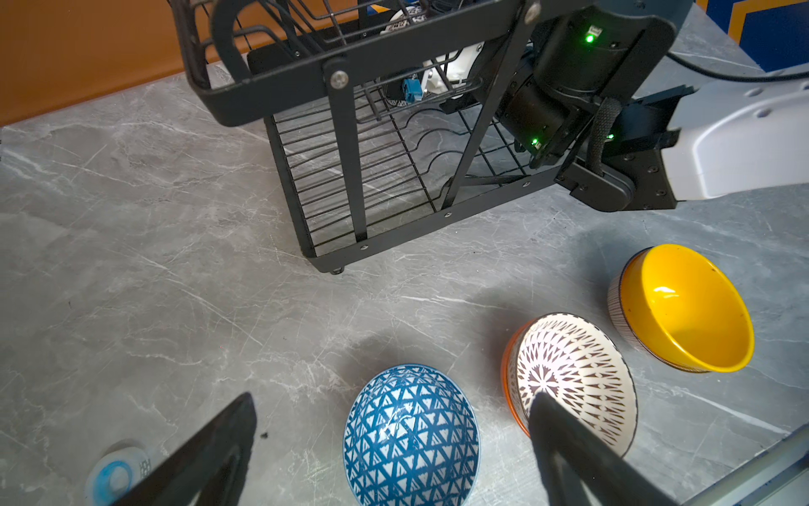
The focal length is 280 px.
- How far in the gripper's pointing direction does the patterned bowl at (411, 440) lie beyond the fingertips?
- 10.7 centimeters more.
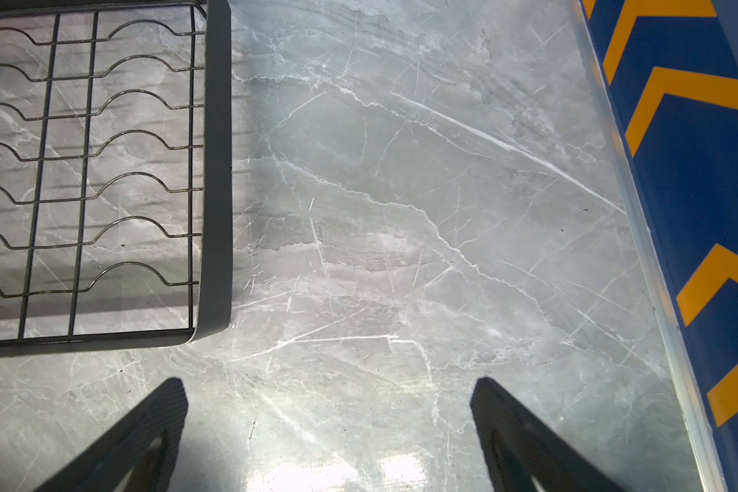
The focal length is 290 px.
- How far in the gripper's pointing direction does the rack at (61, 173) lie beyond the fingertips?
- 18.7 centimeters more.
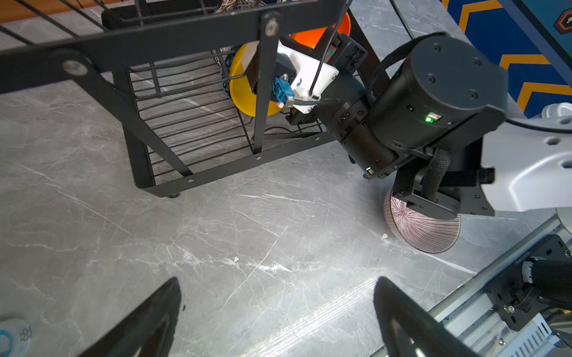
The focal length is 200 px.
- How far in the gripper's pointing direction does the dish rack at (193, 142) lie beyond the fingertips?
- 25.9 centimeters more.
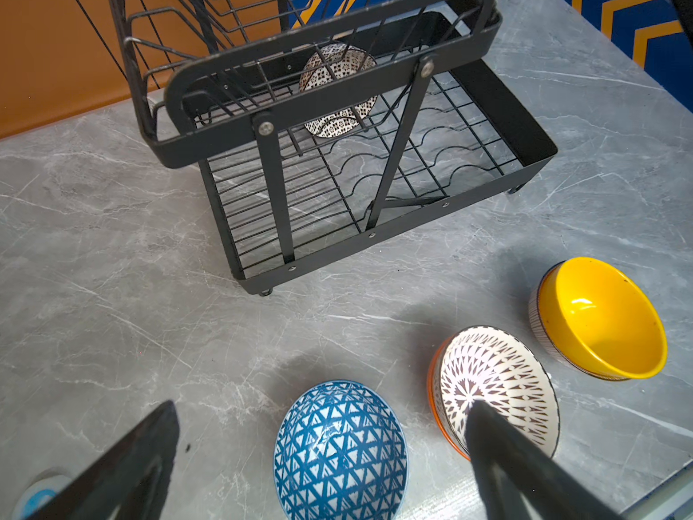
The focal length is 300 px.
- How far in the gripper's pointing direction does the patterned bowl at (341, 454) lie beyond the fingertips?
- 11.6 centimeters more.
